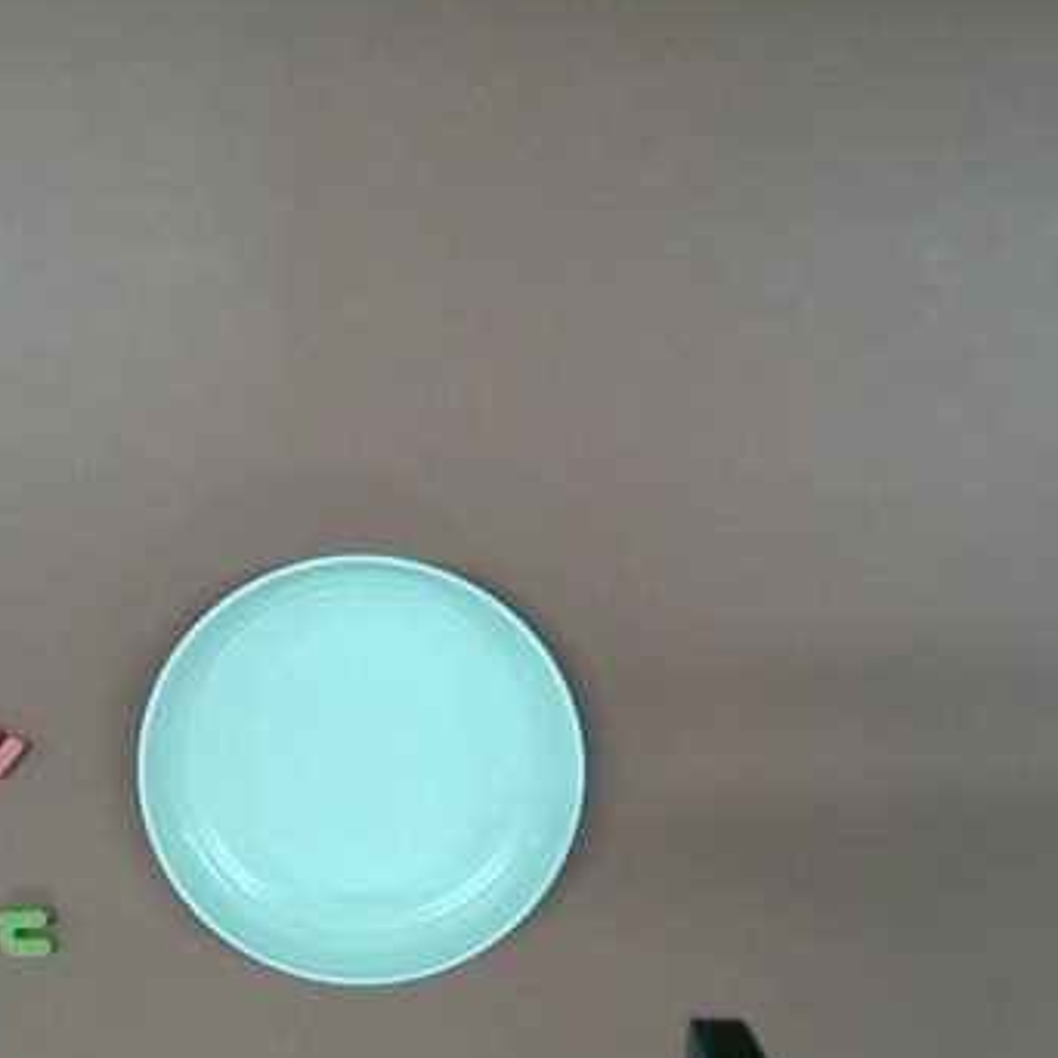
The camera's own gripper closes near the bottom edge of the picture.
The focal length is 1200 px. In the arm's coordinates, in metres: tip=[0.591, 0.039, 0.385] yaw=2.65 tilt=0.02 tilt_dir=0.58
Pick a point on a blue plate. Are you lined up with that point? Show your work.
Blue plate: pixel (360, 762)
Spot straight below the gripper: (399, 633)
Gap right in the image: about -0.019 m
Gap up in the image: about -0.060 m
Image right, in the arm's axes = (cos(yaw), sin(yaw)) = (cos(2.65), sin(2.65)) = (-0.882, 0.472)
Image up, in the arm's axes = (-sin(yaw), cos(yaw)) = (-0.472, -0.882)
Move = gap right * image right + gap up * image up = -0.019 * (-0.882, 0.472) + (-0.060) * (-0.472, -0.882) = (0.045, 0.044) m
Target = tip + move = (0.591, 0.039) + (0.045, 0.044) = (0.636, 0.083) m
Distance to move = sqrt(0.045^2 + 0.044^2) = 0.063 m
Lined up (within 0.02 m)? 0.063 >= 0.02, so no
